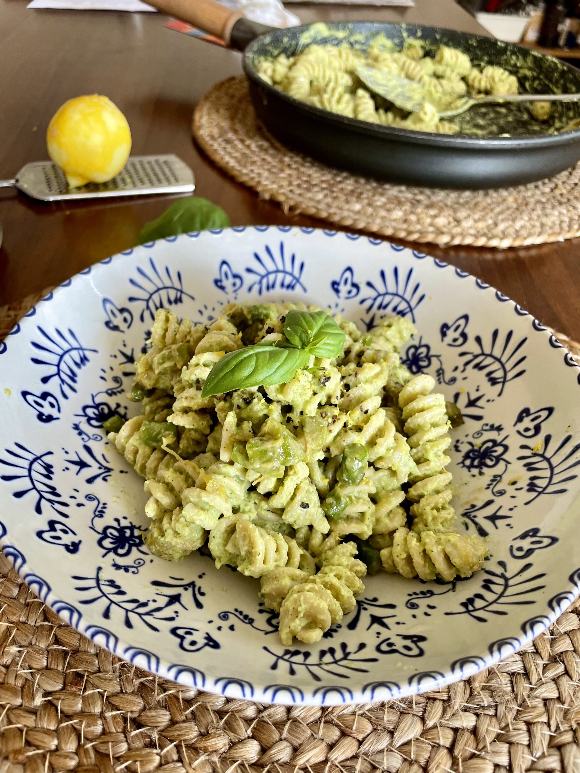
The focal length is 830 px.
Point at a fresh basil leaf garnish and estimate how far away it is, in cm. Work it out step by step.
Pixel: (253, 368)
Endpoints: (203, 384), (309, 355)
Size in pixels = sqrt((309 - 203)**2 + (384 - 355)**2) = 110 px
True size ~ 3.8 cm
Distance = focal length * true size / size in pixels = 830 * 3.8 / 110 = 28.7 cm
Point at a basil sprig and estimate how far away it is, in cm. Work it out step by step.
Pixel: (277, 354)
Endpoints: (201, 392), (337, 326)
Size in pixels = sqrt((337 - 201)**2 + (392 - 326)**2) = 151 px
True size ~ 5.3 cm
Distance = focal length * true size / size in pixels = 830 * 5.3 / 151 = 29.1 cm
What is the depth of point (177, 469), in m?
0.31
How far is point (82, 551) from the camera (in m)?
0.28
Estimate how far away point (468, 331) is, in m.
0.37
